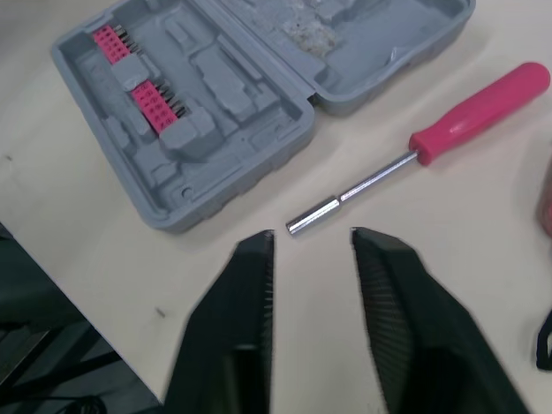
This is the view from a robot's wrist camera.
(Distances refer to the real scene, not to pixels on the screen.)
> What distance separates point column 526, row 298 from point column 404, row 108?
approximately 141 millimeters
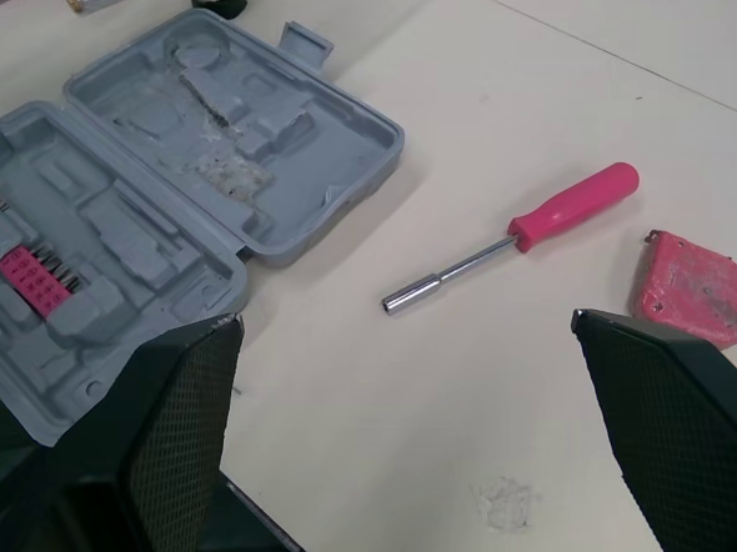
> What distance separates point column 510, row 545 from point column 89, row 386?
approximately 211 millimeters
